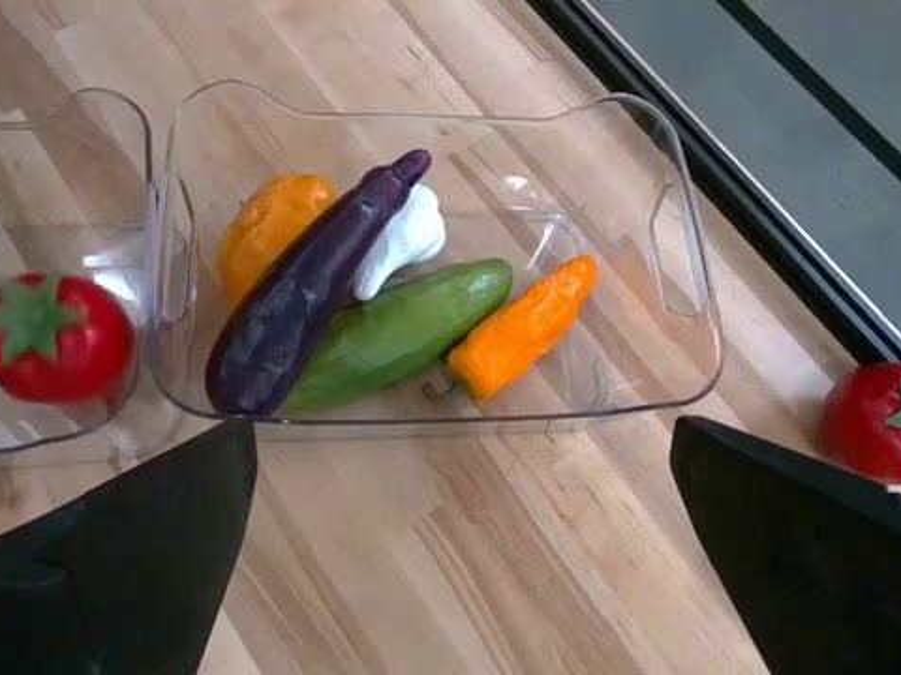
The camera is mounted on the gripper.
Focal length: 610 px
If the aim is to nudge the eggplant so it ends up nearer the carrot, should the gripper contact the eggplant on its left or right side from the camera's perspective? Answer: left
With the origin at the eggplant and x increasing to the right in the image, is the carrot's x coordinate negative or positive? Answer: positive
